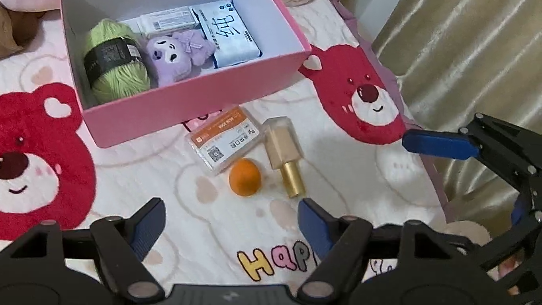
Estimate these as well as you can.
If the fuzzy purple plush got shoved away from the gold-capped bottle at pixel <284, 155>, would it move to the right from the camera's view?
No

Suppose a robot must pull the fuzzy purple plush, not push it, so it ends up further off-centre in the image. Which side of the fuzzy purple plush should the gripper hold, left or right?
Left

If a printer prints this photo starting from its bottom edge, which of the soft white tissue pack or the gold-capped bottle at pixel <284, 155> gets printed first?
The gold-capped bottle

